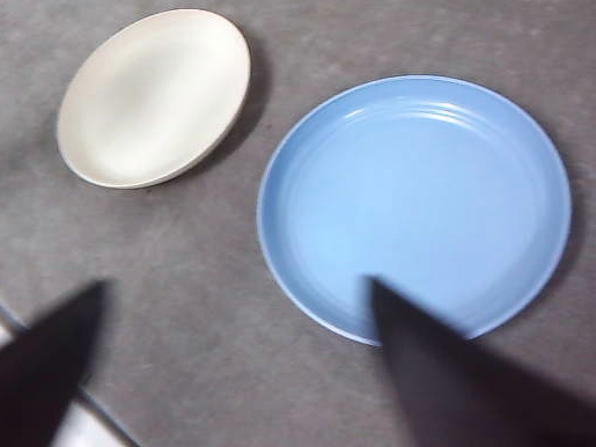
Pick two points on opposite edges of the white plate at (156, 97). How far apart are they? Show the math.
Real span ≈ 20.1 cm
Edge pixels: (78, 175), (231, 22)
Span in pixels = √((231 − 78)² + (175 − 22)²) = 216 px
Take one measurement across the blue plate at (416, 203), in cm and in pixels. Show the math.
Real span ≈ 19.9 cm
Edge pixels: (257, 219), (570, 197)
Span in pixels = √((570 − 257)² + (219 − 197)²) = 314 px
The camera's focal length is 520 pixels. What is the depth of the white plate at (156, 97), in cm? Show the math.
Depth = focal length × real span ÷ span in pixels = 520 × 20.1 ÷ 216 = 48.4 cm
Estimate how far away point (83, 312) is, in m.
0.102
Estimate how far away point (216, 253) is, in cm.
41.1
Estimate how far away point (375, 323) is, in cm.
10.9
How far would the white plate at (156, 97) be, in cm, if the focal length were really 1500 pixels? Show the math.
Depth = focal length × real span ÷ span in pixels = 1500 × 20.1 ÷ 216 = 139.6 cm
